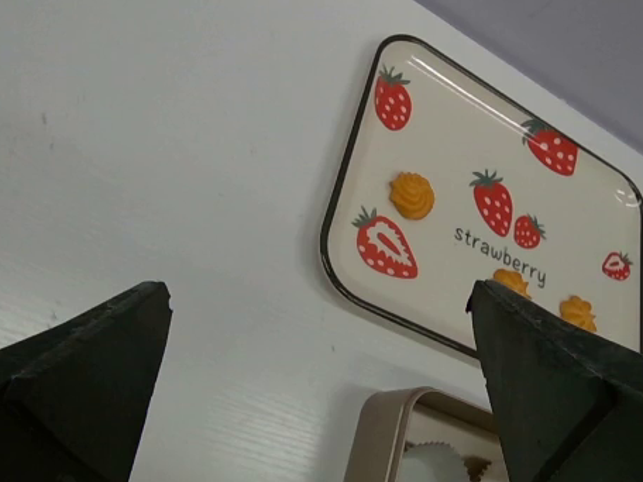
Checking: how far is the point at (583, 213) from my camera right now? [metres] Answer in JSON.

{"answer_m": 0.552}

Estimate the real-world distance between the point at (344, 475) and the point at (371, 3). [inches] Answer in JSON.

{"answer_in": 15.9}

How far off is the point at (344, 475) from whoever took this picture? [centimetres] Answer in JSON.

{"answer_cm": 36.8}

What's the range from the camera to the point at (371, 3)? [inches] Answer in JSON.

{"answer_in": 20.0}

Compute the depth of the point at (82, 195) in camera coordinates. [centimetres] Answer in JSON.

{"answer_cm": 34.7}

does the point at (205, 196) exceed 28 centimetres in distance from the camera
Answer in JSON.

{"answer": true}

